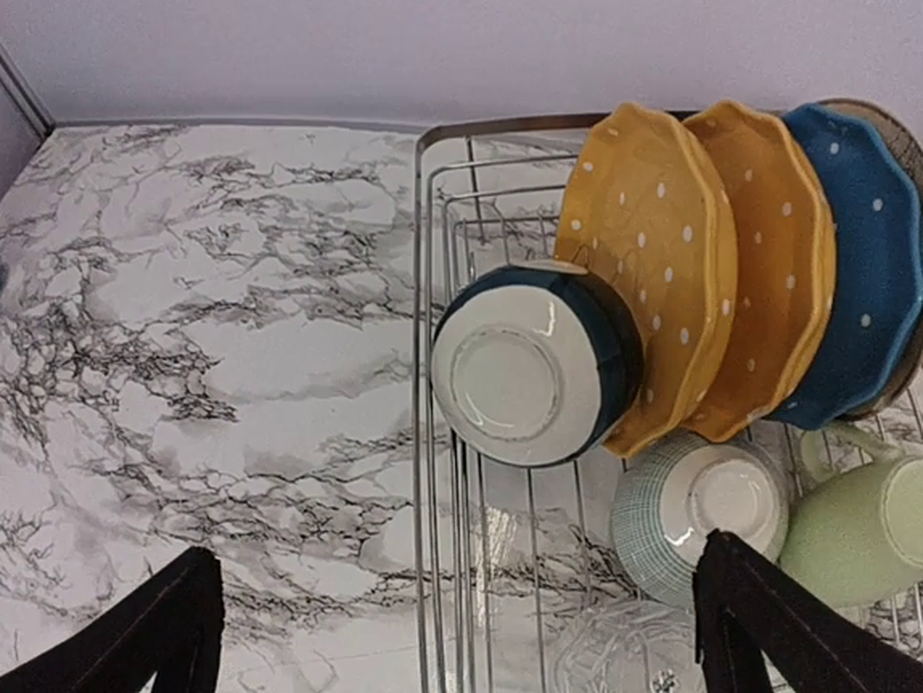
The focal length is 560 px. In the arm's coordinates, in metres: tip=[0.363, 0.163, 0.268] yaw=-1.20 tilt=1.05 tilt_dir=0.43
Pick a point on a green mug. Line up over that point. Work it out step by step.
Green mug: at (878, 524)
Spot straight below the gripper: (497, 619)
Error right in the image: about 0.187 m
Error up in the image: about 0.010 m
Image right, in the arm's axes = (cos(yaw), sin(yaw)) = (cos(-1.20), sin(-1.20)) = (0.362, -0.932)
Image up, in the arm's axes = (-sin(yaw), cos(yaw)) = (0.932, 0.362)
Move = error right * image right + error up * image up = 0.187 * (0.362, -0.932) + 0.010 * (0.932, 0.362) = (0.077, -0.171) m
Target = tip + move = (0.363, 0.163) + (0.077, -0.171) = (0.440, -0.008) m
Length of the move = sqrt(0.077^2 + (-0.171)^2) = 0.188 m
Lined up before moving (within 0.02 m)? 0.188 >= 0.02, so no
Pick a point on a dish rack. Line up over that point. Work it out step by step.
Dish rack: at (512, 541)
Spot straight below the gripper: (497, 619)
Error right in the image: about 0.011 m
Error up in the image: about 0.050 m
Image right, in the arm's axes = (cos(yaw), sin(yaw)) = (cos(-1.20), sin(-1.20)) = (0.362, -0.932)
Image up, in the arm's axes = (-sin(yaw), cos(yaw)) = (0.932, 0.362)
Move = error right * image right + error up * image up = 0.011 * (0.362, -0.932) + 0.050 * (0.932, 0.362) = (0.051, 0.008) m
Target = tip + move = (0.363, 0.163) + (0.051, 0.008) = (0.414, 0.171) m
Length of the move = sqrt(0.051^2 + 0.008^2) = 0.052 m
Lined up before moving (within 0.02 m)? 0.052 >= 0.02, so no
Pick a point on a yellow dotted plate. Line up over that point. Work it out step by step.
Yellow dotted plate: at (647, 219)
Spot straight below the gripper: (497, 619)
Error right in the image: about 0.097 m
Error up in the image: about 0.189 m
Image right, in the arm's axes = (cos(yaw), sin(yaw)) = (cos(-1.20), sin(-1.20)) = (0.362, -0.932)
Image up, in the arm's axes = (-sin(yaw), cos(yaw)) = (0.932, 0.362)
Move = error right * image right + error up * image up = 0.097 * (0.362, -0.932) + 0.189 * (0.932, 0.362) = (0.211, -0.022) m
Target = tip + move = (0.363, 0.163) + (0.211, -0.022) = (0.574, 0.141) m
Length of the move = sqrt(0.211^2 + (-0.022)^2) = 0.212 m
Lined up before moving (within 0.02 m)? 0.212 >= 0.02, so no
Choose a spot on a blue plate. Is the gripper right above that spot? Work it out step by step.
Blue plate: at (875, 203)
Spot straight below the gripper: (497, 619)
Error right in the image: about 0.224 m
Error up in the image: about 0.166 m
Image right, in the arm's axes = (cos(yaw), sin(yaw)) = (cos(-1.20), sin(-1.20)) = (0.362, -0.932)
Image up, in the arm's axes = (-sin(yaw), cos(yaw)) = (0.932, 0.362)
Move = error right * image right + error up * image up = 0.224 * (0.362, -0.932) + 0.166 * (0.932, 0.362) = (0.236, -0.149) m
Target = tip + move = (0.363, 0.163) + (0.236, -0.149) = (0.599, 0.014) m
Length of the move = sqrt(0.236^2 + (-0.149)^2) = 0.279 m
Lined up (within 0.02 m)? 0.279 >= 0.02, so no
